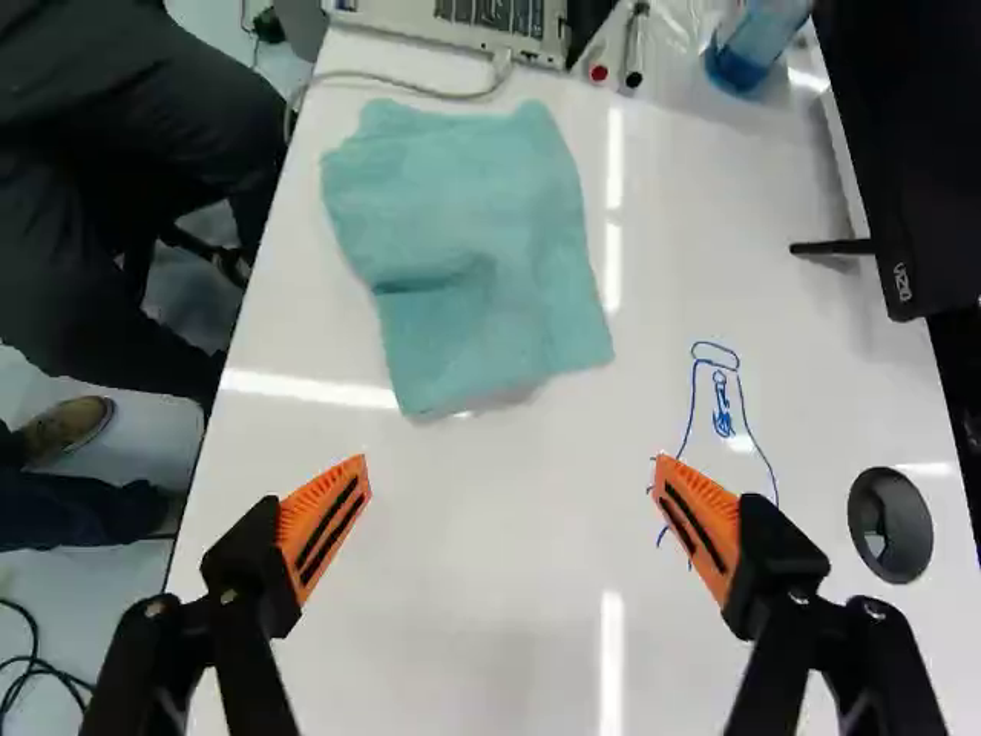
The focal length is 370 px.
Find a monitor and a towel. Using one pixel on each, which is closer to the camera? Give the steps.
Monitor: pixel (903, 138), depth ≈ 28.9 cm
Towel: pixel (469, 253), depth ≈ 24.1 cm
Compare the depths: 24.1 < 28.9
Closer to the camera: towel
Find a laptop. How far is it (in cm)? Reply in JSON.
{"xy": [459, 25], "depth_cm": 33.1}
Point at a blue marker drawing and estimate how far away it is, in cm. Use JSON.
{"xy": [724, 407], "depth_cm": 28.9}
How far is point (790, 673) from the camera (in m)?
0.085
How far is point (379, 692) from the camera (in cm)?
20.2
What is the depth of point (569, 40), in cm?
35.1
